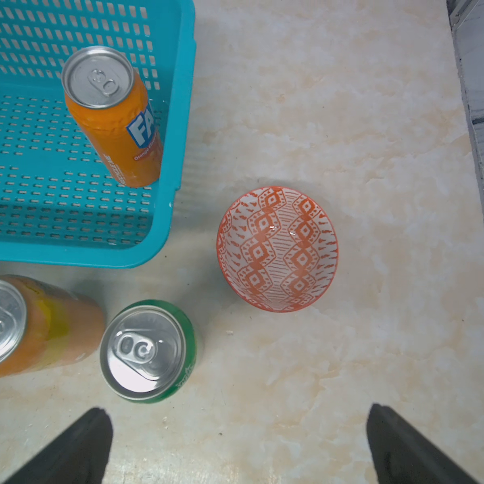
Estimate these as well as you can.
> Edge to edge, how wide is the orange can seen at 107,98? Round it.
6 centimeters.
> Give an estimate of the distance between the patterned orange dish seen at 276,240 and the green can seen at 150,350. Round it.
18 centimeters.
> So how far away from us is the green can seen at 150,350 in this picture? Round it.
17 centimeters.
